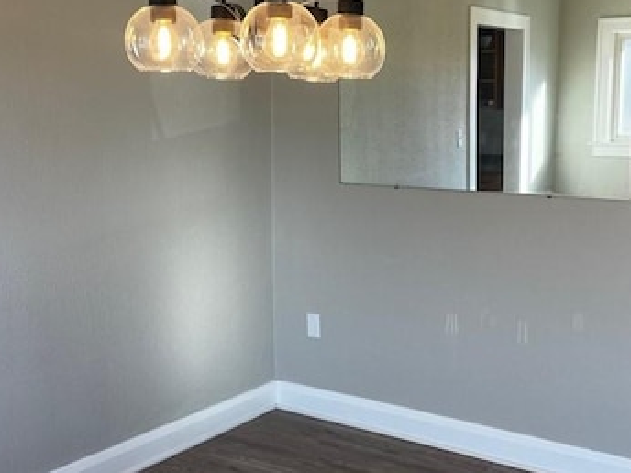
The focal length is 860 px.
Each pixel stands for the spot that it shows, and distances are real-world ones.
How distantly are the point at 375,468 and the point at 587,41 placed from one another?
1.84m

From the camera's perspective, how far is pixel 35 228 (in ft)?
10.0

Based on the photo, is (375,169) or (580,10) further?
(375,169)

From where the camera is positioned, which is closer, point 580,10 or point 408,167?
point 580,10

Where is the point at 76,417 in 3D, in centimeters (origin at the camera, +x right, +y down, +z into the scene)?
(-87, 65, 328)

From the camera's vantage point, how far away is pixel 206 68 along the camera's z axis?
199 centimetres

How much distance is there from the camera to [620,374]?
3.13m

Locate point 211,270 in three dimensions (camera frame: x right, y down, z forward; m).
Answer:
(-0.44, 0.14, 3.74)

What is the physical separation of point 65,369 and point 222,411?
0.87 metres

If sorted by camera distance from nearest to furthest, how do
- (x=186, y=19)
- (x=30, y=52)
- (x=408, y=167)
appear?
1. (x=186, y=19)
2. (x=30, y=52)
3. (x=408, y=167)

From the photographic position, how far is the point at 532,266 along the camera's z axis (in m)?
3.28

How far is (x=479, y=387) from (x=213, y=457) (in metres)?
1.12

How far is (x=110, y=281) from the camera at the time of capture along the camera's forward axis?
131 inches

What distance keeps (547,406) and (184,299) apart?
153cm

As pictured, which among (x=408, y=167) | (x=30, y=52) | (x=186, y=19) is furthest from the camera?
(x=408, y=167)

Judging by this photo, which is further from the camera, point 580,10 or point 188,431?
point 188,431

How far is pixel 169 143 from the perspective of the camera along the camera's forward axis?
11.4 feet

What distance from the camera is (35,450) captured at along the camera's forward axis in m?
3.16

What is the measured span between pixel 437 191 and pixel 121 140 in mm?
1258

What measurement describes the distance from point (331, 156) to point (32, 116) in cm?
130

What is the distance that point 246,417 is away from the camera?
3976 millimetres

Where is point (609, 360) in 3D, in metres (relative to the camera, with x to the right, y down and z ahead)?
(1.10, 0.46, 3.15)

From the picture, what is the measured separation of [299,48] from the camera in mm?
1836
